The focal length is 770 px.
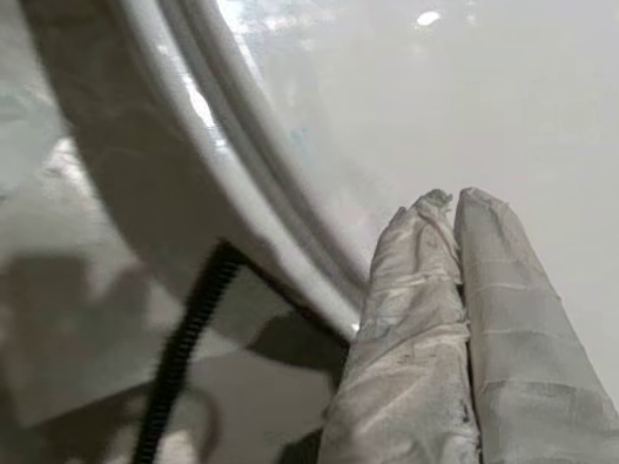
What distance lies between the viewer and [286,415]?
68.5cm

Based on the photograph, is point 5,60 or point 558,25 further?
point 5,60

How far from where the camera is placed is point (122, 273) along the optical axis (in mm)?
638

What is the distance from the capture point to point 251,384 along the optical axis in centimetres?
67.7

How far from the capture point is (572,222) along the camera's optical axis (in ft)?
0.802

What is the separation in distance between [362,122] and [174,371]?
0.471 metres

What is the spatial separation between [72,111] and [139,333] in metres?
0.185

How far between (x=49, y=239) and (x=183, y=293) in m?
0.113

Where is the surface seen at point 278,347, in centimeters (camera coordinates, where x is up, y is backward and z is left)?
(-10.3, -68.0, 2.5)

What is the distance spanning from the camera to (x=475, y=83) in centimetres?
23.3

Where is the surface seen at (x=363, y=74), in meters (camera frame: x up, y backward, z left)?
(0.046, -0.225, -0.017)

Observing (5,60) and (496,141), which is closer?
(496,141)

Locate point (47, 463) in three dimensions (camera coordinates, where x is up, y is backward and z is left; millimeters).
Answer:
(-186, -626, 208)

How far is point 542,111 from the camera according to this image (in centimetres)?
23.9

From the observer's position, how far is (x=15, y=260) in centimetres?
62.0

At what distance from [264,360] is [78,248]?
18.2 centimetres

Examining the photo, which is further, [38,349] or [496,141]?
[38,349]

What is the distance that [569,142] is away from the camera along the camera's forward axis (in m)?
0.242

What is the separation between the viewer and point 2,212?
61.7cm

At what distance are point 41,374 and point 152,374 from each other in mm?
85

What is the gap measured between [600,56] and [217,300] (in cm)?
46.6
